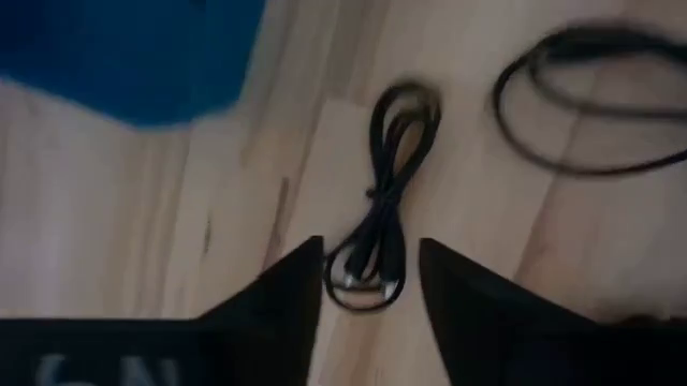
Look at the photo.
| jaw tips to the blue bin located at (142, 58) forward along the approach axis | 0.12 m |
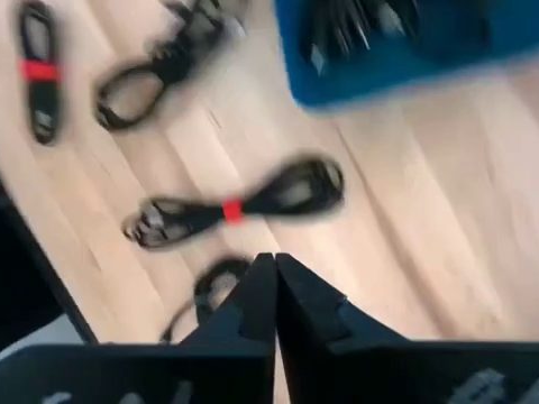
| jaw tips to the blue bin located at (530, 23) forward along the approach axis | 0.17 m |
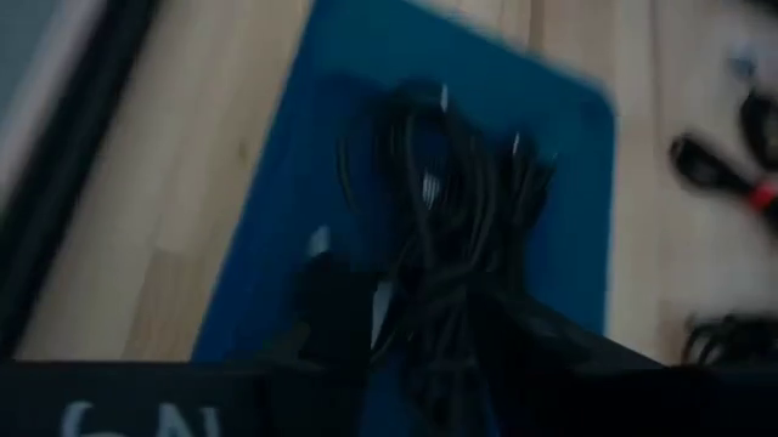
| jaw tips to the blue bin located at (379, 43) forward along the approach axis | 0.17 m |
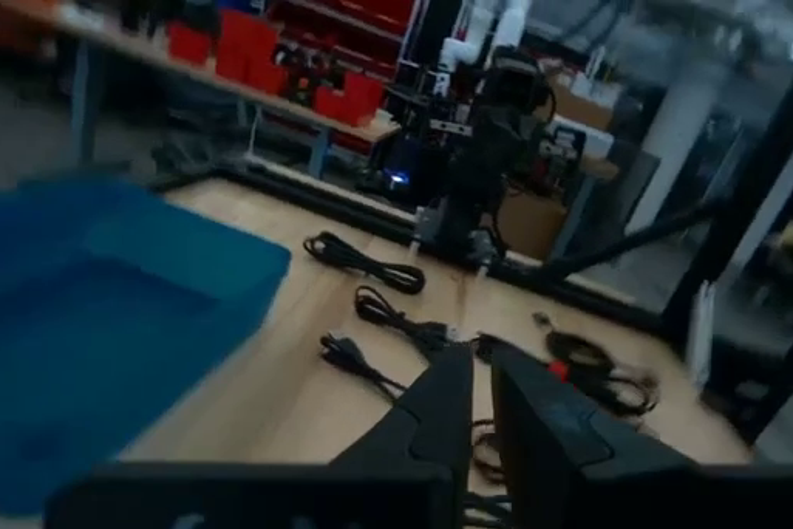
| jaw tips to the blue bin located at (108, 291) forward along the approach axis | 0.28 m |
